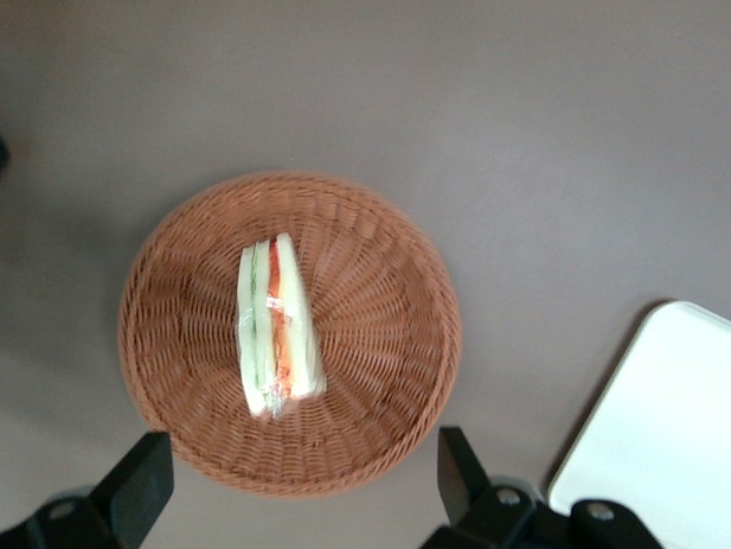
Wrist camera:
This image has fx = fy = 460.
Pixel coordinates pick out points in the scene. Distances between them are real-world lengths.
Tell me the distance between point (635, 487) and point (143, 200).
Around 58.4 cm.
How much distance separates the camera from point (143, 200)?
Around 42.3 cm.
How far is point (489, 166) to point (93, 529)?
Around 41.0 cm.
